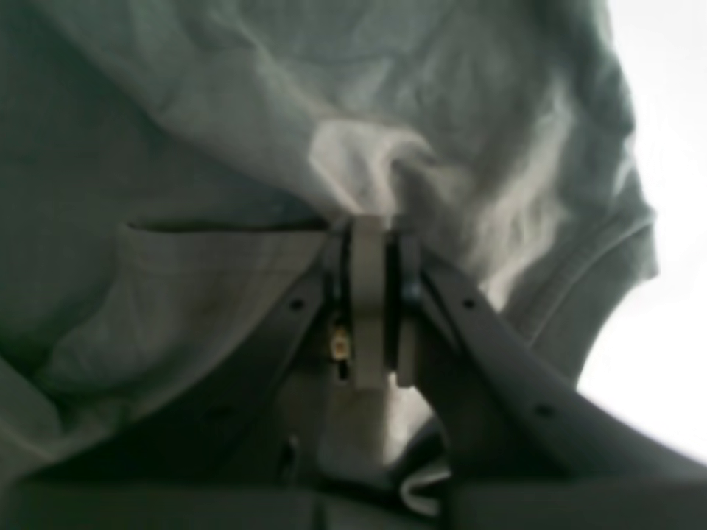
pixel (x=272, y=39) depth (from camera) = 6.4 inches
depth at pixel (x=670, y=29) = 5.9 inches
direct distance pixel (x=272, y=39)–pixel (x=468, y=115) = 3.3 inches
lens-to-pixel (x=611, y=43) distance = 5.8 inches
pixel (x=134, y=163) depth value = 6.6 inches
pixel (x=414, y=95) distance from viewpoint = 6.2 inches
